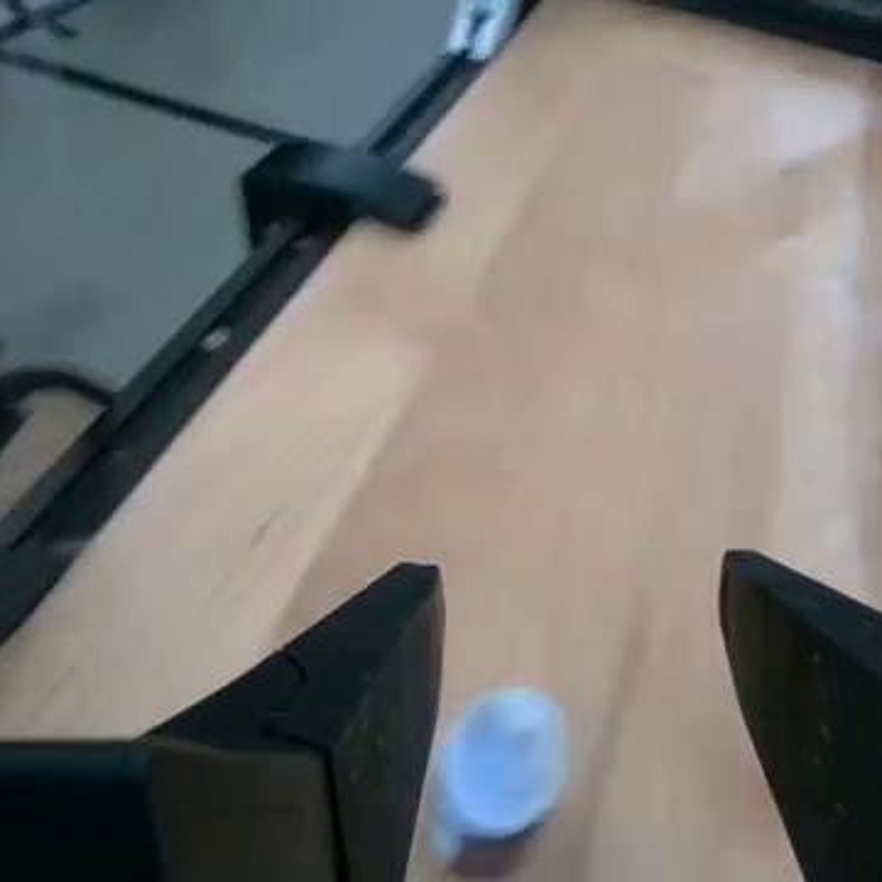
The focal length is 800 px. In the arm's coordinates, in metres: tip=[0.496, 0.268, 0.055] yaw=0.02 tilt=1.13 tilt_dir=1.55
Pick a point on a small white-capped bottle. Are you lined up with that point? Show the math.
Small white-capped bottle: pixel (503, 760)
Spot straight below the gripper: (538, 746)
Gap right in the picture ≈ -0.010 m
Gap up in the picture ≈ -0.019 m
Picture right, in the arm's axes = (cos(yaw), sin(yaw)) = (cos(0.02), sin(0.02)) = (1.000, 0.020)
Picture up, in the arm's axes = (-sin(yaw), cos(yaw)) = (-0.020, 1.000)
Move = gap right * picture right + gap up * picture up = -0.010 * (1.000, 0.020) + (-0.019) * (-0.020, 1.000) = (-0.010, -0.019) m
Goal = tip + move = (0.496, 0.268) + (-0.010, -0.019) = (0.486, 0.249) m
Length of the move = sqrt((-0.010)^2 + (-0.019)^2) = 0.021 m
Lined up (within 0.02 m)? 0.021 >= 0.02, so no
